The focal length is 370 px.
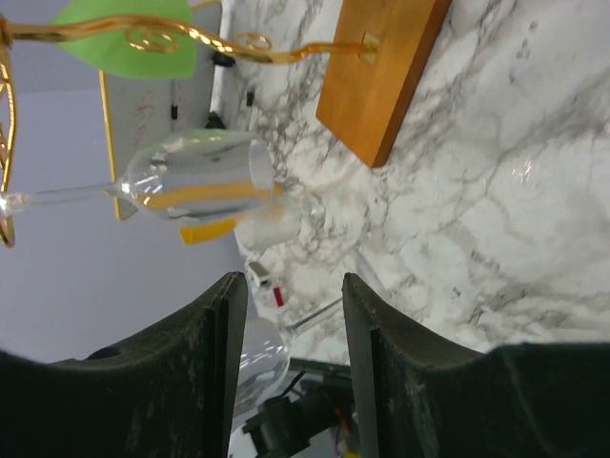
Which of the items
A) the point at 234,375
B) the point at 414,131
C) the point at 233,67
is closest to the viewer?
the point at 234,375

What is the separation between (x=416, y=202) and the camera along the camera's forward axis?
389 mm

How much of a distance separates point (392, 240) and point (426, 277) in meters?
0.06

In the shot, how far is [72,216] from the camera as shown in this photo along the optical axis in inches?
31.32

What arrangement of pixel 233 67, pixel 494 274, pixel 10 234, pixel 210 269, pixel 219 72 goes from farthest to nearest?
pixel 210 269, pixel 219 72, pixel 233 67, pixel 494 274, pixel 10 234

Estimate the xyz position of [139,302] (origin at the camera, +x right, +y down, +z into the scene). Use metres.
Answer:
(-0.366, 0.155, 0.809)

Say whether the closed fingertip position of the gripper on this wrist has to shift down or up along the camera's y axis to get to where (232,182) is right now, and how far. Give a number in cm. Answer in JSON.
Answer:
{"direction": "up", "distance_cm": 5.4}

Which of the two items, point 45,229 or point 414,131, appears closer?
point 414,131

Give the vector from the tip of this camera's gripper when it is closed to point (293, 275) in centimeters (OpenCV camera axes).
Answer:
(-2.1, 5.9, 52.3)

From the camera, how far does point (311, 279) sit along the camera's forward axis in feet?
2.03

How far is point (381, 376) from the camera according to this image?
6.9cm

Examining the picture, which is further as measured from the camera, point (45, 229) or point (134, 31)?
point (45, 229)

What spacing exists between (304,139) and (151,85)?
0.26m

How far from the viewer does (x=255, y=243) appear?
0.52 metres

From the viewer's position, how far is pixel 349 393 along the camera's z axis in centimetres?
58.1

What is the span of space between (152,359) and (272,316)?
0.76 m

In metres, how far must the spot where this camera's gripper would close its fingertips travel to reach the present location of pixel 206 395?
0.06

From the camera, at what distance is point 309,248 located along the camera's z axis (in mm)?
601

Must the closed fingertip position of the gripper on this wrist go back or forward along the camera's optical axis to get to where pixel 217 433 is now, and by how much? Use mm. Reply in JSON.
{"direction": "back", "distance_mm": 48}

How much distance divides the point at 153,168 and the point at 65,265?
2.198 feet

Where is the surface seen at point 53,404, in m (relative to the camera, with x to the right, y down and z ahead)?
(-0.030, 0.020, 0.043)

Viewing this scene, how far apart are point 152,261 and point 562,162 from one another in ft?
2.61

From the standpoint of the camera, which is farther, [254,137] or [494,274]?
[494,274]

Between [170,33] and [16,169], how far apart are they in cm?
70.5

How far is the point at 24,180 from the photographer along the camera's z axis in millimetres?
772

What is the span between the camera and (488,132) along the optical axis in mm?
305

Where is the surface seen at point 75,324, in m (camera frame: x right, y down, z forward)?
(-0.470, 0.188, 0.748)
